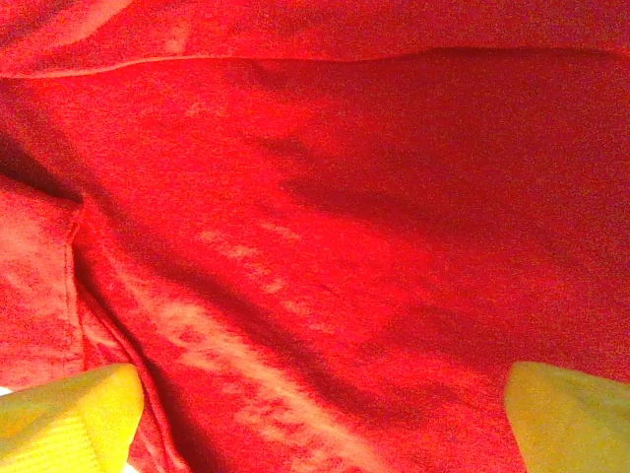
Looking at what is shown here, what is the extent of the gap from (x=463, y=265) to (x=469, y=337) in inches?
1.12

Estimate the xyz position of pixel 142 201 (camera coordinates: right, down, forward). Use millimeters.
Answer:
(-80, -18, 175)

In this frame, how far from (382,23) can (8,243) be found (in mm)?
208

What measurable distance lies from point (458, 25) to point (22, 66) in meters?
0.20

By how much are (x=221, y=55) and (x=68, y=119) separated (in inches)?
3.25

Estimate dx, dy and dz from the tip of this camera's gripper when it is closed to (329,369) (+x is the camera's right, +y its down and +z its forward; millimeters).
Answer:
(4, 20, 71)

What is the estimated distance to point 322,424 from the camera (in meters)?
0.17

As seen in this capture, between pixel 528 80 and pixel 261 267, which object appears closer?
pixel 528 80

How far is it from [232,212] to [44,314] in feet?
0.39

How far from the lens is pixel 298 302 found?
0.540ft

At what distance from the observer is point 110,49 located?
171 millimetres

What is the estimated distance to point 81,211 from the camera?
0.18m

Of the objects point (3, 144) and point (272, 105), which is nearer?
point (272, 105)

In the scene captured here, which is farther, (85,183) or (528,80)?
(85,183)

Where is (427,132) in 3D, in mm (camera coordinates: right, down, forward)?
(43, -41, 148)

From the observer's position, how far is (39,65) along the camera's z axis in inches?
7.03

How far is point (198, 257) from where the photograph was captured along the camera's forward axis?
0.17 meters

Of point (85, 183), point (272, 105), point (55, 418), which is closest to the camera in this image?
point (55, 418)

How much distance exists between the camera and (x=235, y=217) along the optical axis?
0.548ft

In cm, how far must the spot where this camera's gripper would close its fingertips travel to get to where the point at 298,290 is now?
7.3

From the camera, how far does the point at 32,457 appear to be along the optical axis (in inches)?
2.41

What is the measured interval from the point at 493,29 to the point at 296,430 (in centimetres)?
18.0

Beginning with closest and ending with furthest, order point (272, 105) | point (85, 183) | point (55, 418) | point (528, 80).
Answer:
point (55, 418) → point (528, 80) → point (272, 105) → point (85, 183)

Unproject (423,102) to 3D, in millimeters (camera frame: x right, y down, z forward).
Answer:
(41, -53, 147)

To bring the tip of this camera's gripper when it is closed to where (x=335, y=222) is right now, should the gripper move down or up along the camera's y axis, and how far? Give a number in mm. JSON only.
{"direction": "up", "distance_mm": 42}

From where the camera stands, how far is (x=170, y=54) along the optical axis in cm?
16.6

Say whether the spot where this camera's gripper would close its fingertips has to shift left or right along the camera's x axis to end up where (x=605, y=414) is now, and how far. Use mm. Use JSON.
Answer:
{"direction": "right", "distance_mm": 49}
